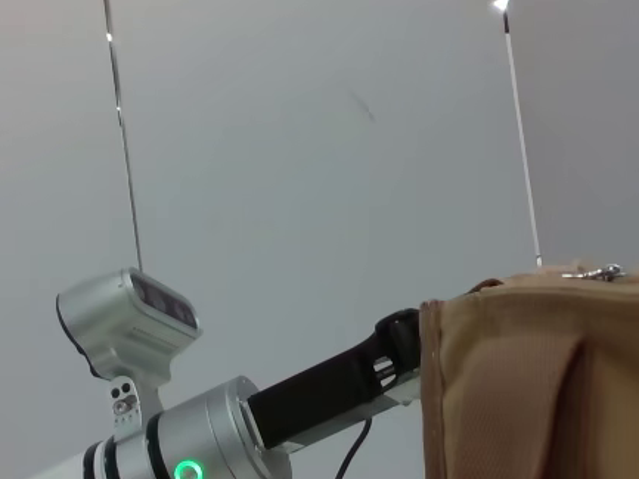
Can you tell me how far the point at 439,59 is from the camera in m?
0.877

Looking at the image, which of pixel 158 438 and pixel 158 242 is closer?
pixel 158 438

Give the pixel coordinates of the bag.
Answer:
(585, 469)

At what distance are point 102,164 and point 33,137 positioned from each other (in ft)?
0.198

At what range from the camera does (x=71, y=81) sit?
30.25 inches

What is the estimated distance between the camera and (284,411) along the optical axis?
0.408 metres

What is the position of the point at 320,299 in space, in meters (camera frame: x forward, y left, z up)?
(0.814, -0.001, -0.055)

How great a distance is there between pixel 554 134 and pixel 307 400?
0.538 metres

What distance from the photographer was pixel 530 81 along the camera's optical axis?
882mm

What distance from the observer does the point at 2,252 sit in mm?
734

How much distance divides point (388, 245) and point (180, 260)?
7.74 inches

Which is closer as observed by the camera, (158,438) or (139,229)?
(158,438)

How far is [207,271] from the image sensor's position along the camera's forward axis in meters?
0.784

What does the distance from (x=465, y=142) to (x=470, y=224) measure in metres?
0.080

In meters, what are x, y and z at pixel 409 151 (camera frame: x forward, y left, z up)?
(0.857, -0.085, 0.084)

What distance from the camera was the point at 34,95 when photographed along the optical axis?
0.758 meters

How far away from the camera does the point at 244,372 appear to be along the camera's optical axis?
2.577ft

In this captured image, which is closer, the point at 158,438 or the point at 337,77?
the point at 158,438
